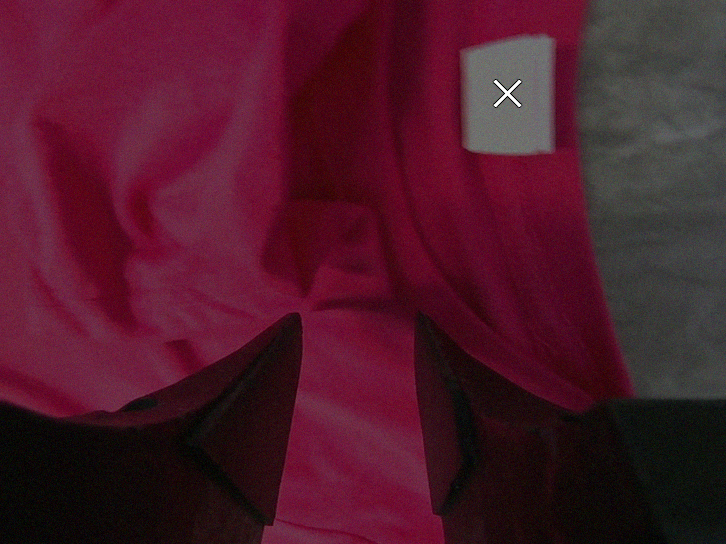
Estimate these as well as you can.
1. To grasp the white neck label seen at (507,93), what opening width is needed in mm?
Approx. 25mm
